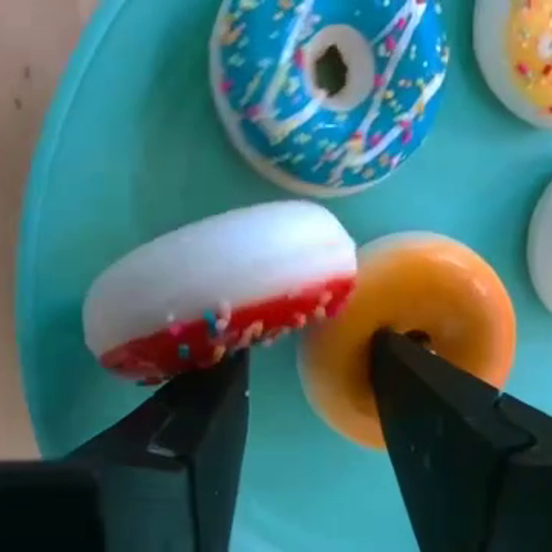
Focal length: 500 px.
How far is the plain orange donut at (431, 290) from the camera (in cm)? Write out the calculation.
True size: about 4.6 cm
Opposite edges: (302, 382), (502, 282)
Apparent size = sqrt((502 - 302)^2 + (382 - 282)^2) = 224 px
Distance = focal length * true size / apparent size = 500 * 4.6 / 224 = 10.3 cm
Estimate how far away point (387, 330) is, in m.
0.105
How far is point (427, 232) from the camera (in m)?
0.103
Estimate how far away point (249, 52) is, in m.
0.082
